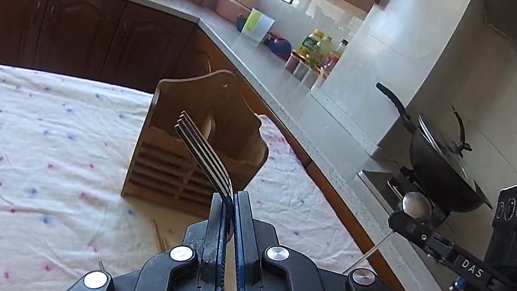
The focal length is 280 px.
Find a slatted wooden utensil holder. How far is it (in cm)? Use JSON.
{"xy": [163, 174], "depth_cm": 32.6}
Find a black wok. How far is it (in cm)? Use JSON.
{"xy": [441, 176], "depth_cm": 52.7}
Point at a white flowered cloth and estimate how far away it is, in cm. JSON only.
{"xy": [1, 200], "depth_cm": 22.9}
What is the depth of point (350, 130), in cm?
92.0
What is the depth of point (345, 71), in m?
0.971
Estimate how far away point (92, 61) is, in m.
1.196
